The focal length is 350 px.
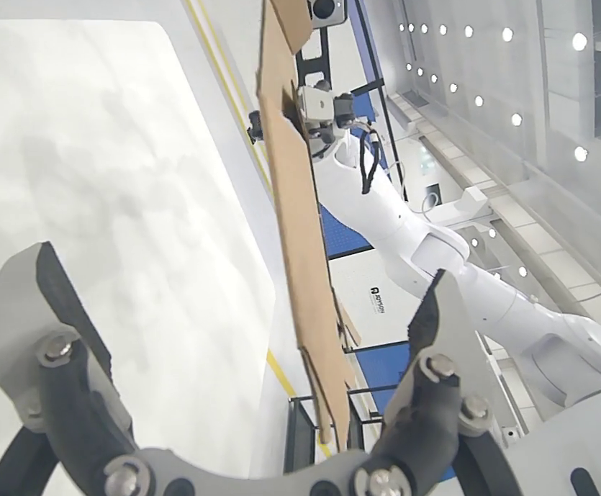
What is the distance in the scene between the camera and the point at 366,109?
9.909 feet

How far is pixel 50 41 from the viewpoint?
29.7cm

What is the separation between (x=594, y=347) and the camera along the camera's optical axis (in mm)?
536

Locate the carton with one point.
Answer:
(296,214)

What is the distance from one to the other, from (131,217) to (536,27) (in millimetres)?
5988

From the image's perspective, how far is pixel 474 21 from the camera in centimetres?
570.5

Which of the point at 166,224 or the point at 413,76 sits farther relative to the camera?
the point at 413,76

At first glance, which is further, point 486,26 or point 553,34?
point 486,26

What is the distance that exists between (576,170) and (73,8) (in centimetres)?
575.2

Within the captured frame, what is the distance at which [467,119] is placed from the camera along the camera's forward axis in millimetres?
6666

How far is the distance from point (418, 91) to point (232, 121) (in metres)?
5.461

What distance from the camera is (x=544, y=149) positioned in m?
5.269

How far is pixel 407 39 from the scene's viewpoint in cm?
661.6

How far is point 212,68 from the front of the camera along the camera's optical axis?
267.8 centimetres

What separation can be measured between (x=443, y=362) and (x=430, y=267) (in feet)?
1.656

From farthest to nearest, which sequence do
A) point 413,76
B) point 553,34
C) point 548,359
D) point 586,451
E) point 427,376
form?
point 413,76
point 553,34
point 548,359
point 586,451
point 427,376

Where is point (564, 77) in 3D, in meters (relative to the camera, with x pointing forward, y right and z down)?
(4.478, 3.247, -2.096)

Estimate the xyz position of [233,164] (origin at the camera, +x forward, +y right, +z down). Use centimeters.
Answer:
(256.8, -50.3, -62.9)
